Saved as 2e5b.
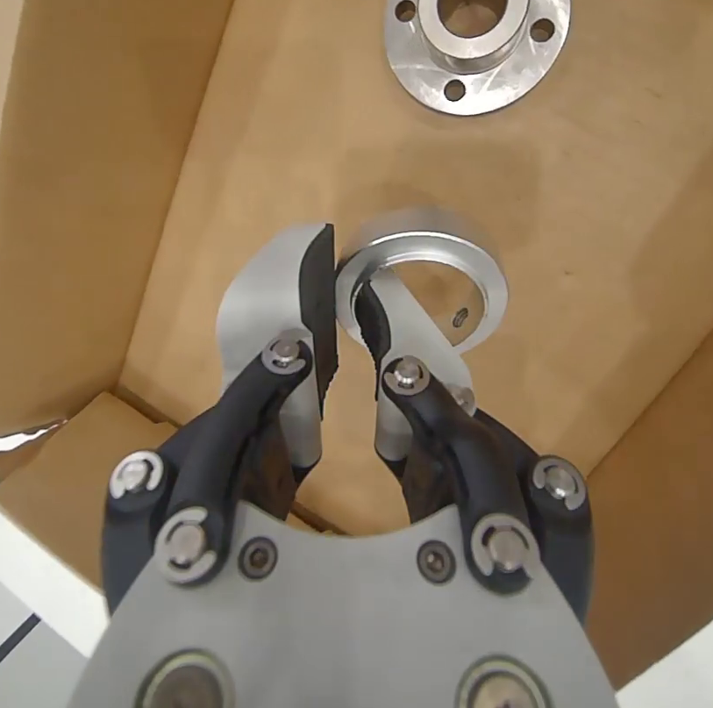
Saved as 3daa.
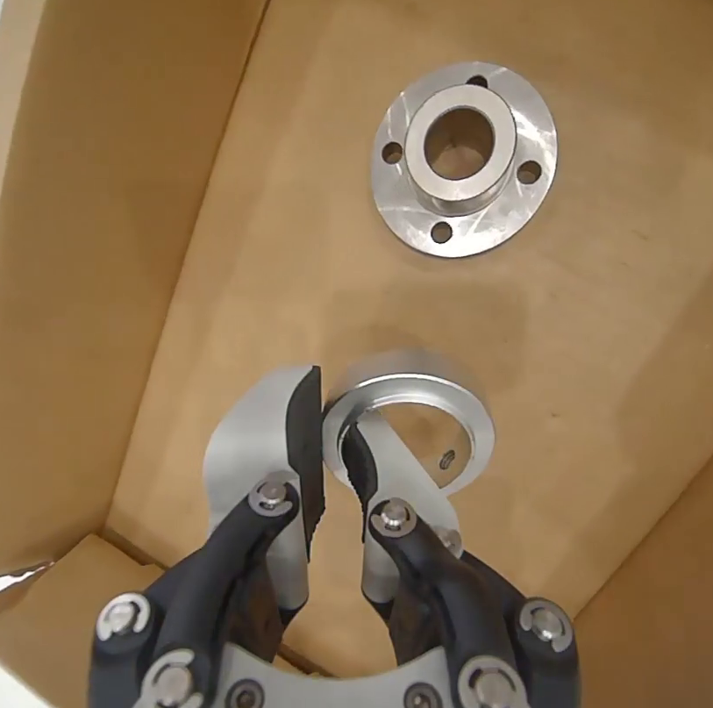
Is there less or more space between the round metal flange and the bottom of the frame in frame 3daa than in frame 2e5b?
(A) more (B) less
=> (B) less
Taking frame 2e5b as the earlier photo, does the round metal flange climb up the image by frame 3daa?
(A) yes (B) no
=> (B) no
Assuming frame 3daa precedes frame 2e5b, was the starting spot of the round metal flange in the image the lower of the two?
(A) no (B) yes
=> (B) yes
